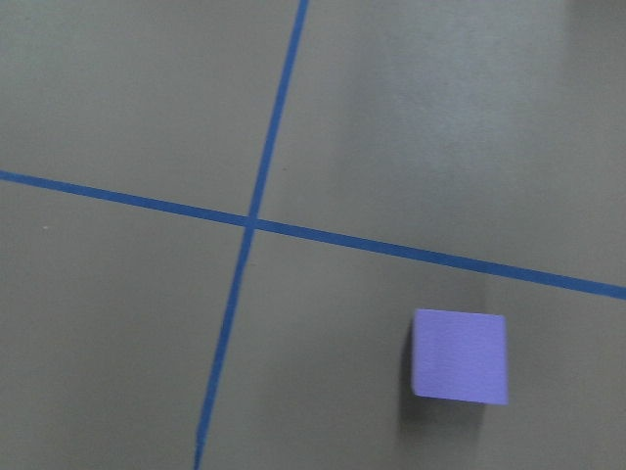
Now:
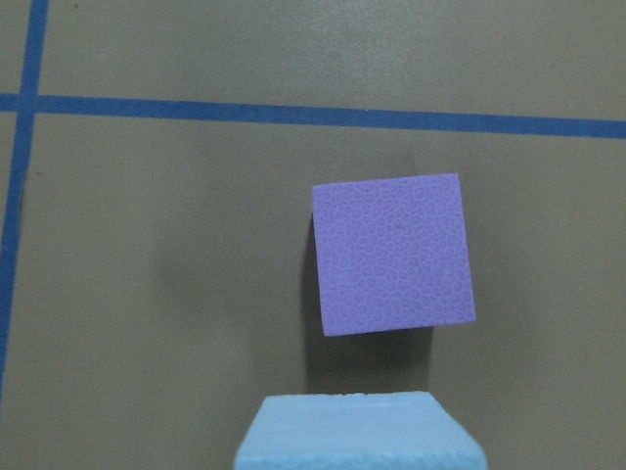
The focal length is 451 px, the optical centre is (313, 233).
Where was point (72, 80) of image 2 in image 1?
[278, 212]
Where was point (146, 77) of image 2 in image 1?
[319, 216]
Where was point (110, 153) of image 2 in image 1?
[292, 257]
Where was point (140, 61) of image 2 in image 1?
[317, 205]
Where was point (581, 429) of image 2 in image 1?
out of view
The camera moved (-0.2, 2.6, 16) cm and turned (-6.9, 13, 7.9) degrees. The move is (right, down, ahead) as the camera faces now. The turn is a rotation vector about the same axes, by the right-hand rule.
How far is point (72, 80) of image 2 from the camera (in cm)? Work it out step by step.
Same point in image 1: (278, 212)
Lens distortion: small
Without the rotation = (278, 212) rotated by (6.9, -13, -7.9) degrees = (164, 167)
Shift in x = 164 - 72 = 92 px
Pixels from centre = 164 - 313 = -149 px
Depth = (focal length * move right - pixels from centre * move ahead) / shift = (451 * (-0.2) - (-149) * 16) / 92 = (-90.2 - (-2384)) / 92 = 2293.8 / 92 = 24.9 cm
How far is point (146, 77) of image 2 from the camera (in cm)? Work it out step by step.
Same point in image 1: (319, 216)
Lens distortion: small
Without the rotation = (319, 216) rotated by (6.9, -13, -7.9) degrees = (208, 167)
Shift in y = 167 - 77 = 90 px
Pixels from centre = 167 - 233 = -66 px
Depth = (focal length * move down - pixels from centre * move ahead) / shift = (451 * 2.6 - (-66) * 16) / 90 = (1172.6 - (-1056)) / 90 = 2228.6 / 90 = 24.8 cm
